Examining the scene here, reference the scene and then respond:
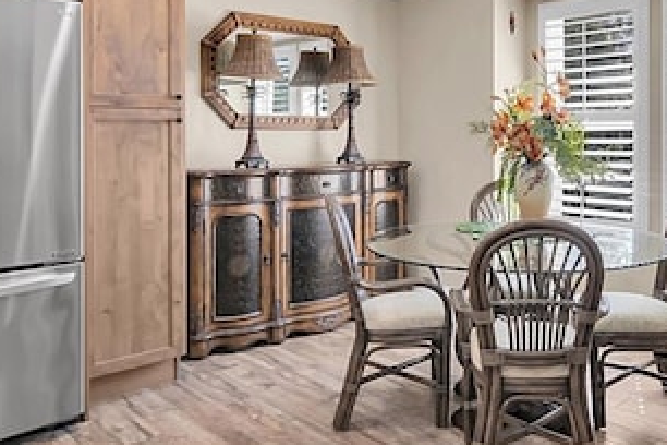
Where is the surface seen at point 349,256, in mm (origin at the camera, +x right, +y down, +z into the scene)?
(90, 145, 3166)

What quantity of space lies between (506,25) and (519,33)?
16 cm

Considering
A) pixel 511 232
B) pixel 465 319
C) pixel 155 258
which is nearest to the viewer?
pixel 511 232

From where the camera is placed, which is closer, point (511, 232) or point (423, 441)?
point (511, 232)

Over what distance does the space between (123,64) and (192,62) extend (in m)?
0.93

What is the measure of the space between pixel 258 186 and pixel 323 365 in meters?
1.14

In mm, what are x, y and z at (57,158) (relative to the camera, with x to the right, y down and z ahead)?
(-1161, -297, 3193)

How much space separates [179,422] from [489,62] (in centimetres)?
294

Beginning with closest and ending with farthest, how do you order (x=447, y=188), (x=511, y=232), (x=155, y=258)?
(x=511, y=232)
(x=155, y=258)
(x=447, y=188)

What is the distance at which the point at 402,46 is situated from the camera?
17.8ft

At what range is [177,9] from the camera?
3769 mm

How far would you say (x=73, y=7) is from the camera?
3.16 m

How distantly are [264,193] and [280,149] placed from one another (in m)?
0.61

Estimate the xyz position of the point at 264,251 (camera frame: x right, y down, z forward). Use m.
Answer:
(-0.40, 0.16, 4.42)

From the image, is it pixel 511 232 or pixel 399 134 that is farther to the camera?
pixel 399 134

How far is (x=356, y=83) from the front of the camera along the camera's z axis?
16.1ft

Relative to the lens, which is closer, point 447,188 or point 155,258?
point 155,258

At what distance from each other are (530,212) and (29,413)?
7.61 feet

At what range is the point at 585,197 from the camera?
443 centimetres

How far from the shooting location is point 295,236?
14.9ft

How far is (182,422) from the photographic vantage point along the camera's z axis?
3431 millimetres

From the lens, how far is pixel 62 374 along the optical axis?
11.0 feet

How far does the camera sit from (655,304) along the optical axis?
2.91m
